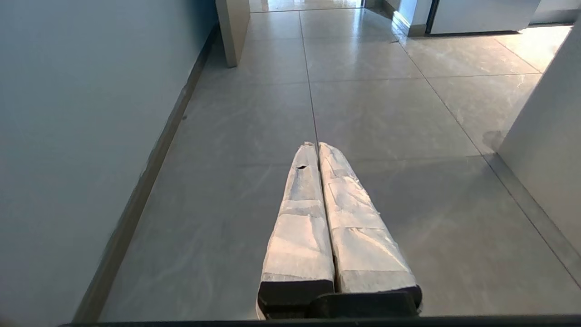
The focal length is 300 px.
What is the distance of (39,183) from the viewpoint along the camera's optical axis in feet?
2.002

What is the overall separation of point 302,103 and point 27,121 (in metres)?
1.057

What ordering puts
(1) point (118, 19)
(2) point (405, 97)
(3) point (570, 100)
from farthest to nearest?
(2) point (405, 97) > (1) point (118, 19) > (3) point (570, 100)

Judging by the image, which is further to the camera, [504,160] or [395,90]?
[395,90]

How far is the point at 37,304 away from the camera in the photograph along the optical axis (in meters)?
0.598

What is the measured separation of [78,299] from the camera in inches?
27.89

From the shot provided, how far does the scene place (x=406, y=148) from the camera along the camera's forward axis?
1169mm

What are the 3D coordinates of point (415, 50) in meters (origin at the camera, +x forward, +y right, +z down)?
(1.826, 0.785, -0.746)

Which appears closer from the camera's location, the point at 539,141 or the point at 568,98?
the point at 568,98

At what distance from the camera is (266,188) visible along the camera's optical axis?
1.041 metres

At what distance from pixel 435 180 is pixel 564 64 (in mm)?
476

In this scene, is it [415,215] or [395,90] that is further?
[395,90]

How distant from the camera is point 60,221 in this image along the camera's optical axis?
2.171ft

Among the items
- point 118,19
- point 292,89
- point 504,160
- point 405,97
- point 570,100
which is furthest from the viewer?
point 292,89

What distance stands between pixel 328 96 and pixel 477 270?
3.213 feet

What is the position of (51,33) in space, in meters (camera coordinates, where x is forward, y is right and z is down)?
(0.657, -0.532, -0.305)

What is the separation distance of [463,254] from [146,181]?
1042 millimetres

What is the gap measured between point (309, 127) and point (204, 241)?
65.7cm

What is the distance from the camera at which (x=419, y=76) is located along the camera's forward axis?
5.201 feet

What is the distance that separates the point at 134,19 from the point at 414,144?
1.134m

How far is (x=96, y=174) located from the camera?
79.0 cm

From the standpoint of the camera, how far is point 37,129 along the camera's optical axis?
0.611m

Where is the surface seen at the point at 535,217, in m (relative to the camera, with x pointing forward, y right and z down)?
(0.913, 0.769, 0.148)
